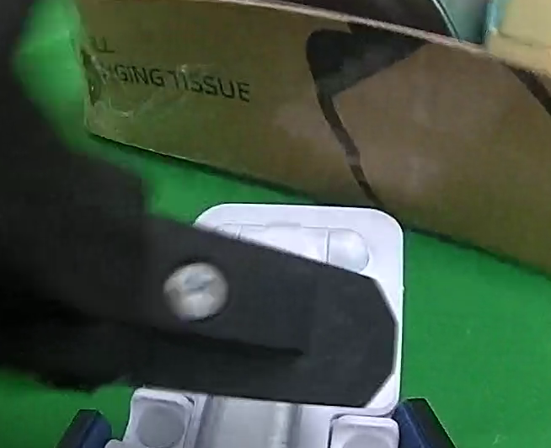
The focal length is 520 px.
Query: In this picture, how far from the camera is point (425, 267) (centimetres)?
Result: Roughly 15.8 centimetres from the viewpoint.
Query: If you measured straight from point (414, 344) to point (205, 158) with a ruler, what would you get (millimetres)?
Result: Best guess: 100 millimetres.
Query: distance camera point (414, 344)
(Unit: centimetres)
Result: The depth is 14.0 centimetres.
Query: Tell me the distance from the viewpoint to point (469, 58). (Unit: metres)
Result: Around 0.122 metres.
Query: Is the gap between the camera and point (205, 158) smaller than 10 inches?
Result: Yes
